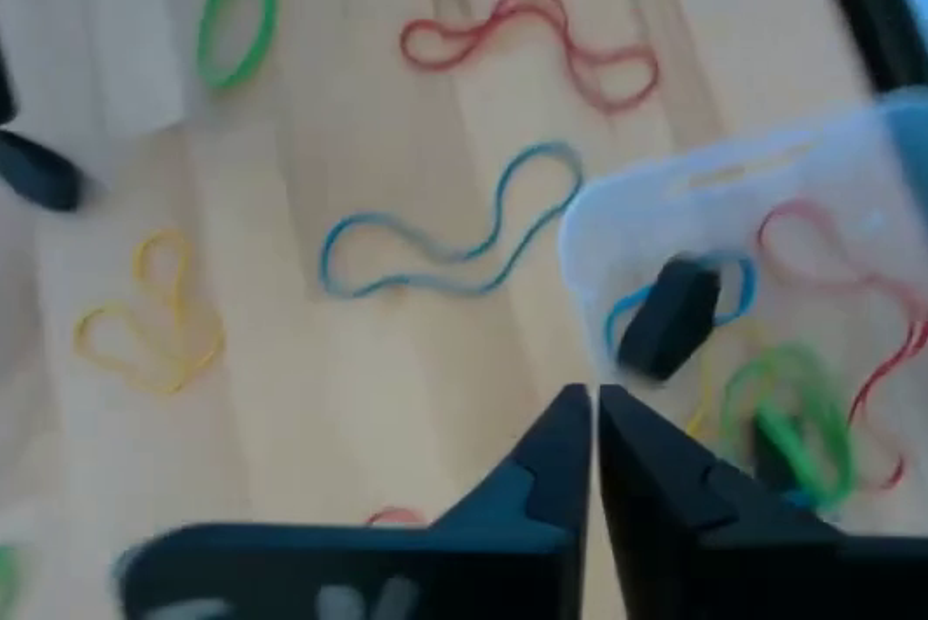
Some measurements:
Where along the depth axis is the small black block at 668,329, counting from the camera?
21.8 cm
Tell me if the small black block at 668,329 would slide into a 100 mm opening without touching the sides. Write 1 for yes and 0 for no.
1
